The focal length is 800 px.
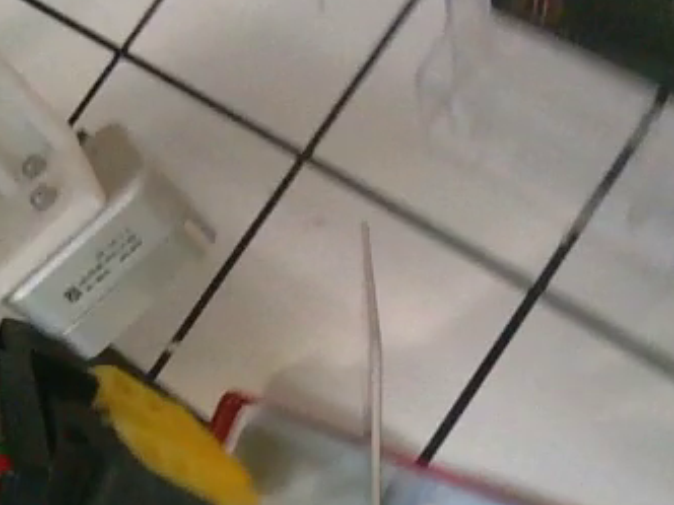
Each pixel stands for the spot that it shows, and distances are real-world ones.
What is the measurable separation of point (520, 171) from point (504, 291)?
0.04m

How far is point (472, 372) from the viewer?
0.847ft

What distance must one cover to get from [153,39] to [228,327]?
130 millimetres

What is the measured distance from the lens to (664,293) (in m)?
0.25

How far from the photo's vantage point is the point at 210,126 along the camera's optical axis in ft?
1.04

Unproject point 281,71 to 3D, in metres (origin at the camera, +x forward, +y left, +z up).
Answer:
(0.316, 0.021, 0.069)

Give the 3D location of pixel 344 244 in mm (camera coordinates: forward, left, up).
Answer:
(285, -3, 2)

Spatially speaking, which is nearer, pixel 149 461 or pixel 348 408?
pixel 149 461

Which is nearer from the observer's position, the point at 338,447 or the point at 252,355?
the point at 338,447

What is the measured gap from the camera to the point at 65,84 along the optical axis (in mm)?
344

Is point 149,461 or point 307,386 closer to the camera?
point 149,461

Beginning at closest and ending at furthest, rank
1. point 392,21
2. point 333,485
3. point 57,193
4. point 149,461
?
point 57,193, point 149,461, point 333,485, point 392,21

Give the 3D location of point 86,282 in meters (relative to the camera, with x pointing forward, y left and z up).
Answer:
(0.169, 0.053, -0.007)

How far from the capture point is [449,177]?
28.2 centimetres

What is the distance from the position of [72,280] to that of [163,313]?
13.1cm

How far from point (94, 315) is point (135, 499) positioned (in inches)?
1.86

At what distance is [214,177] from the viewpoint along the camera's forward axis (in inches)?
12.17

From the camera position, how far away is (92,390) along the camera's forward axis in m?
0.22

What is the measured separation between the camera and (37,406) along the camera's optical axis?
18.9 centimetres

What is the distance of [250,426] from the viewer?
26.8 centimetres

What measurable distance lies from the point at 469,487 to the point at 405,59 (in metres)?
0.16

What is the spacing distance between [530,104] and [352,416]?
0.407 feet

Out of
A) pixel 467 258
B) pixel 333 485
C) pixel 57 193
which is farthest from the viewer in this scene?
pixel 467 258
